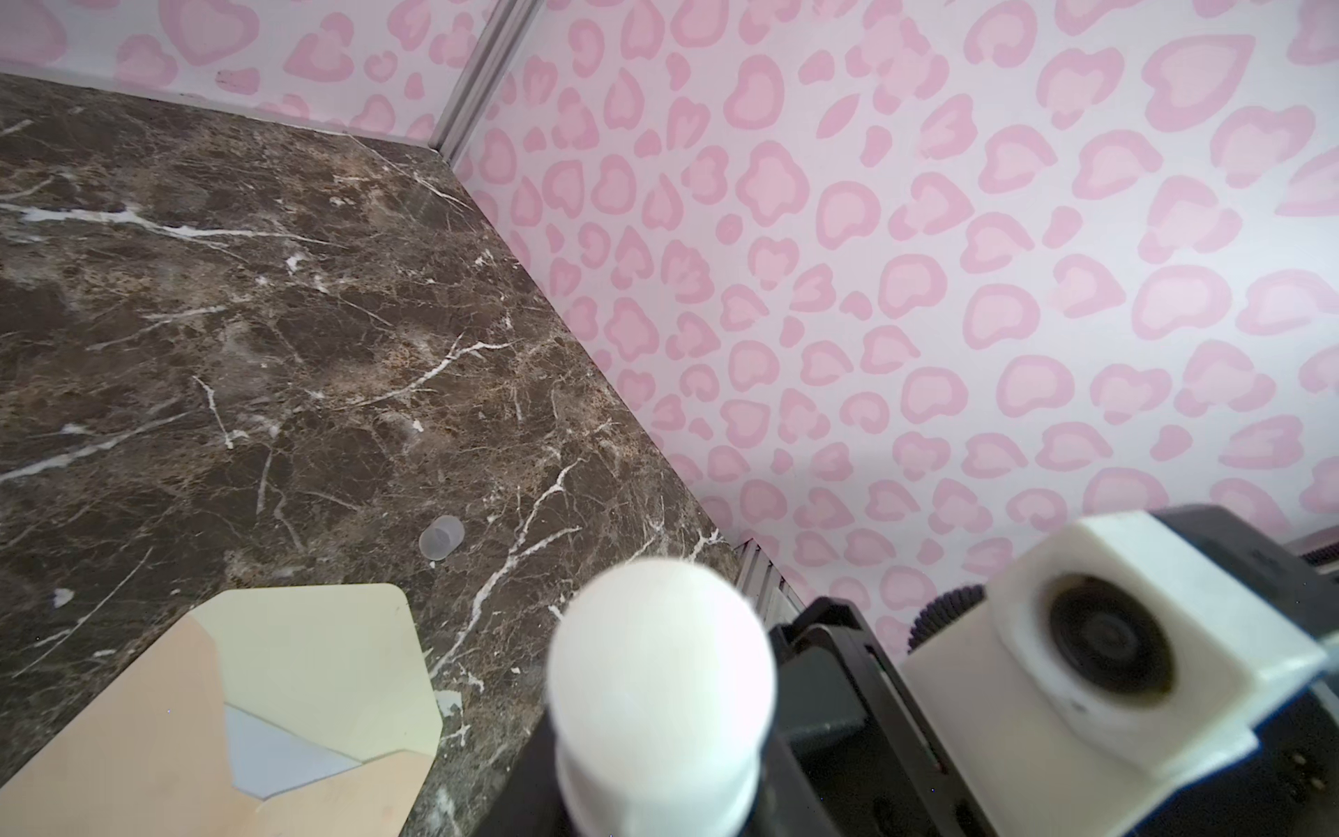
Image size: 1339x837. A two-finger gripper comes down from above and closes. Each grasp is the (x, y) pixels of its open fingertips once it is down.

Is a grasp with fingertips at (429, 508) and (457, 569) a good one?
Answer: Yes

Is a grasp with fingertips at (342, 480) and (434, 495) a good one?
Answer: No

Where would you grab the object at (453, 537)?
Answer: [[417, 517], [462, 563]]

